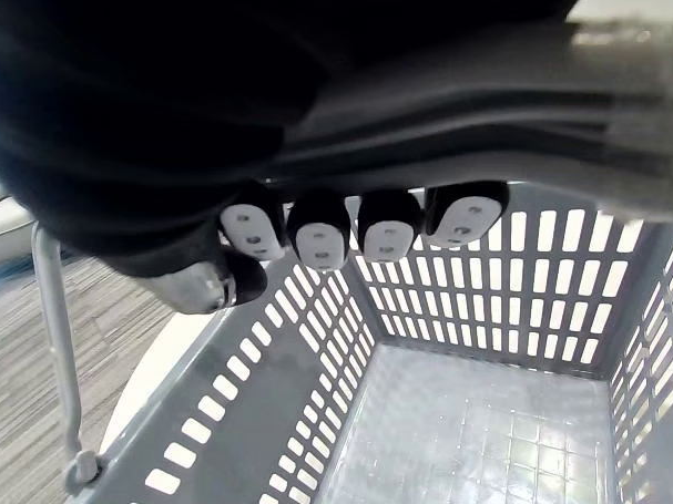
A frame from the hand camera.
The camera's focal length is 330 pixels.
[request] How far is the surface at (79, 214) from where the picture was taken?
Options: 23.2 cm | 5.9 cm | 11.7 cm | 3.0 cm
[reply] 5.9 cm
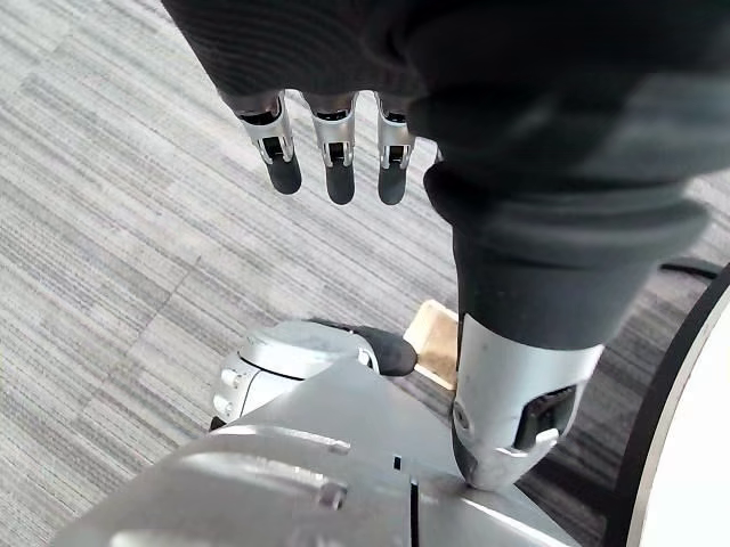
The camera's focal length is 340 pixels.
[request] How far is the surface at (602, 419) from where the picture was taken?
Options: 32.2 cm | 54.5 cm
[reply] 54.5 cm
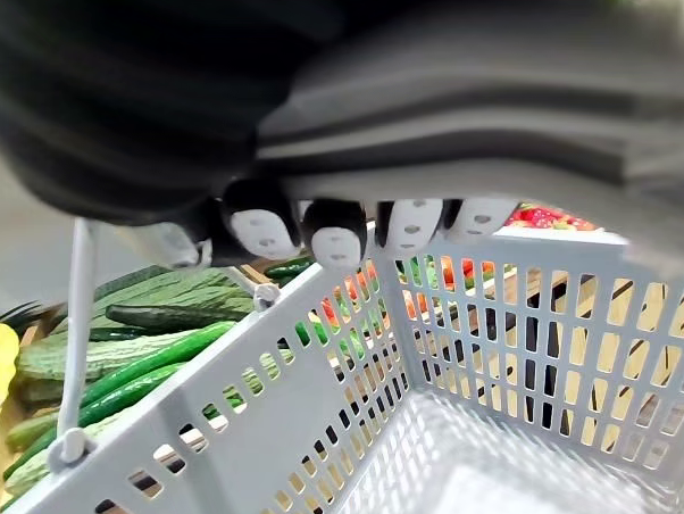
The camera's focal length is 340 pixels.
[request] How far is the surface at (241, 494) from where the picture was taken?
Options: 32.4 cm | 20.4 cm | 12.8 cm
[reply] 20.4 cm
